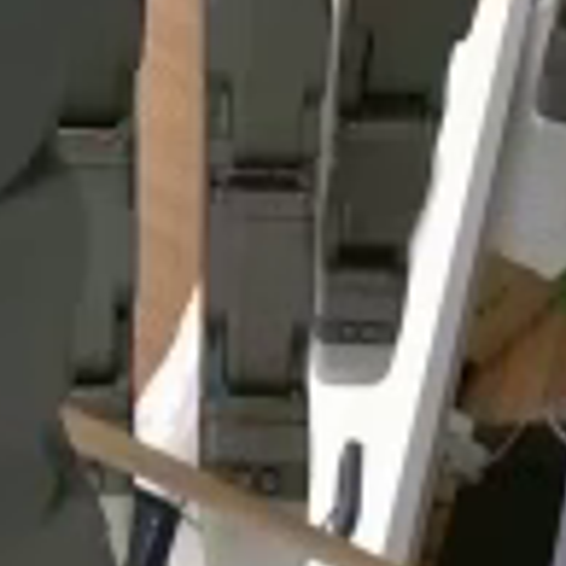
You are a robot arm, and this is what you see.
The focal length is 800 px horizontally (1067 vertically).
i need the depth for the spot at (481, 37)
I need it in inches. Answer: 27.5 inches
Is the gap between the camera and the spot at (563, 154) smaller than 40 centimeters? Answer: no
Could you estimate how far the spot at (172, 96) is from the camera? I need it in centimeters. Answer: 276.4 centimeters
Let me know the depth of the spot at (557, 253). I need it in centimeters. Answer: 68.2 centimeters
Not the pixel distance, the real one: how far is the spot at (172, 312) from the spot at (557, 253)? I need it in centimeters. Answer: 200.3 centimeters
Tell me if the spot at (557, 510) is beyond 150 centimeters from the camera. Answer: no
